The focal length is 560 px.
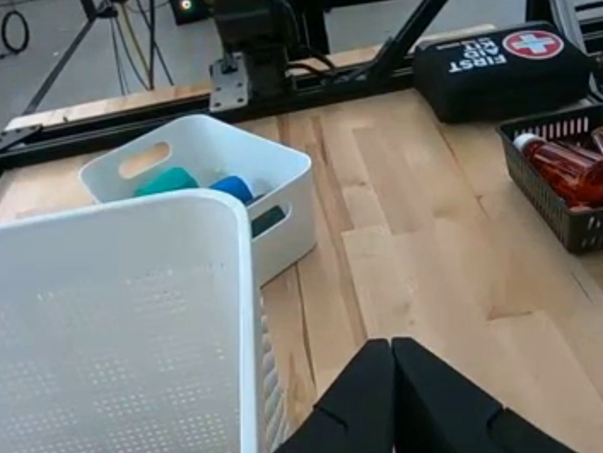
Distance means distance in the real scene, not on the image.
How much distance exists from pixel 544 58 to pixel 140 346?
1.910 feet

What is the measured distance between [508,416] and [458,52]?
650 mm

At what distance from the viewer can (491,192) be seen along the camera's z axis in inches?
20.62

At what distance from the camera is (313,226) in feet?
1.589

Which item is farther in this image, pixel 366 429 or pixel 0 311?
pixel 0 311

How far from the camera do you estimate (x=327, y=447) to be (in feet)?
0.204

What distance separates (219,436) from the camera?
22.8 cm

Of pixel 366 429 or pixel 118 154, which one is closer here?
pixel 366 429

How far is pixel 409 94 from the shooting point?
728mm

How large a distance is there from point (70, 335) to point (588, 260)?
385mm

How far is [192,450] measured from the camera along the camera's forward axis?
23.2cm

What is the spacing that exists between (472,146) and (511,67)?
0.104 meters

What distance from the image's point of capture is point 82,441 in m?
0.224

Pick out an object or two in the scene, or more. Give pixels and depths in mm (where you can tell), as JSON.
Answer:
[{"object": "black basket", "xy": [593, 164], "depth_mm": 411}, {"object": "tray", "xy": [200, 188]}]

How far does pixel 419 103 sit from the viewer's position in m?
0.705

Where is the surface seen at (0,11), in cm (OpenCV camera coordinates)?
(-265.9, -190.4, 521.1)

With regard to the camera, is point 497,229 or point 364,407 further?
point 497,229

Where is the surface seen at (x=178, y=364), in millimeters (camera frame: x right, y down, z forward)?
(-46, 52, 208)
